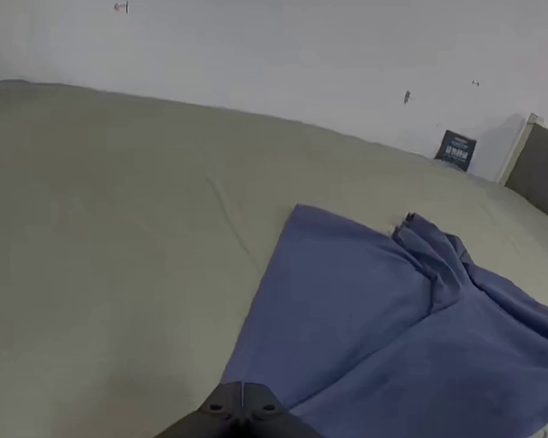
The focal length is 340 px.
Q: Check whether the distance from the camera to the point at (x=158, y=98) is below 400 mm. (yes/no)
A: no
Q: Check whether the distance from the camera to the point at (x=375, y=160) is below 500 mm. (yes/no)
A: no
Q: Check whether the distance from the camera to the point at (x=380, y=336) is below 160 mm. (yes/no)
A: no
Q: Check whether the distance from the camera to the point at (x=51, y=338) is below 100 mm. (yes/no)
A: no
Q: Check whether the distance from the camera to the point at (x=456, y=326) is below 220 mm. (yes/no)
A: no
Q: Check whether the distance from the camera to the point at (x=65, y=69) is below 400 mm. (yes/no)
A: no
